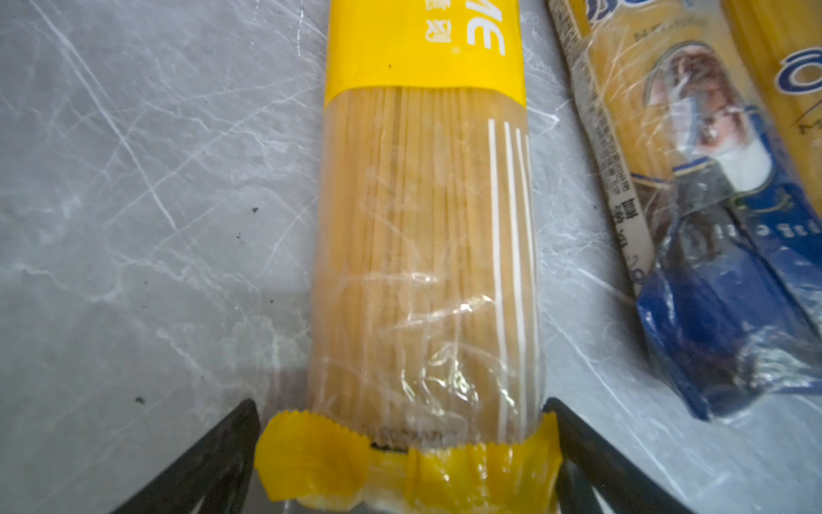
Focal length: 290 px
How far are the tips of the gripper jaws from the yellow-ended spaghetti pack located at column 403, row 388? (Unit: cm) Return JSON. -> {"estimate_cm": 2.5}
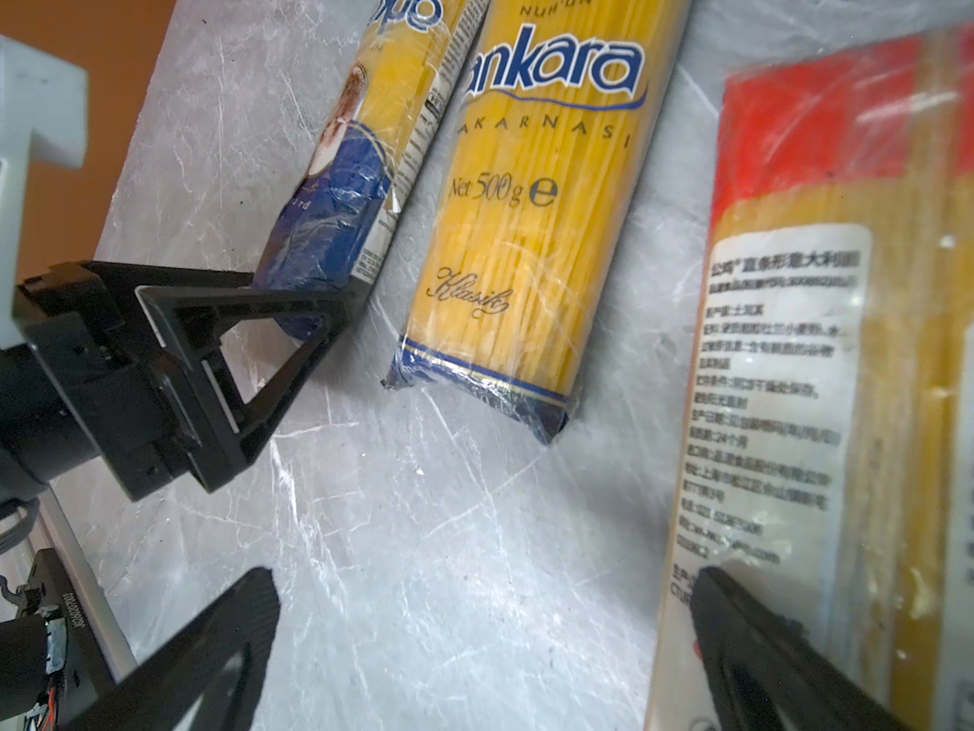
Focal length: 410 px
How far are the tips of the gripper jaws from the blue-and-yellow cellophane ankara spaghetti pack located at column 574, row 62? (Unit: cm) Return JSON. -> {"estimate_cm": 15.2}
